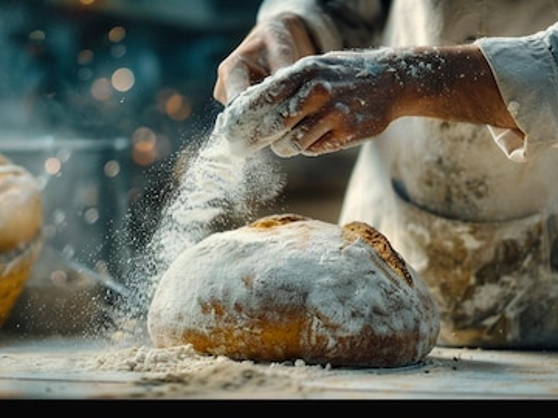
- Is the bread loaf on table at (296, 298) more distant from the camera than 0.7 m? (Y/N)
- Y
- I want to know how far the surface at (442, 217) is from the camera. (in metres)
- 1.73 m
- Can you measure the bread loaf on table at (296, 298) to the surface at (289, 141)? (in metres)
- 0.15 m
